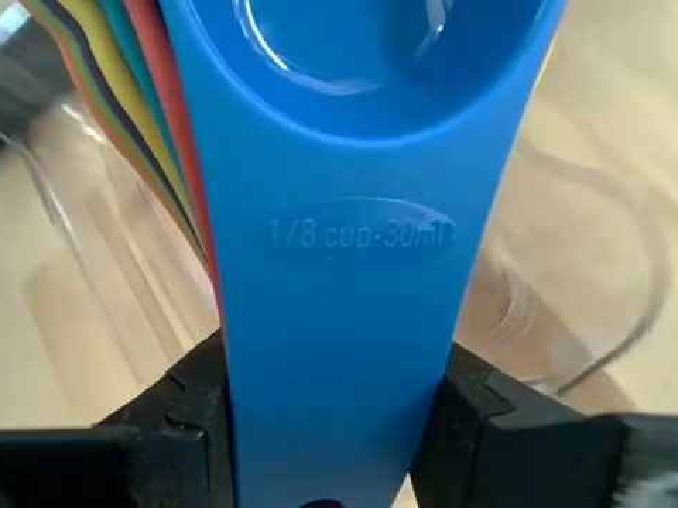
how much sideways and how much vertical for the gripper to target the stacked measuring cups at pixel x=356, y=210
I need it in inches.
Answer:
right: 0.0 in / up: 1.6 in
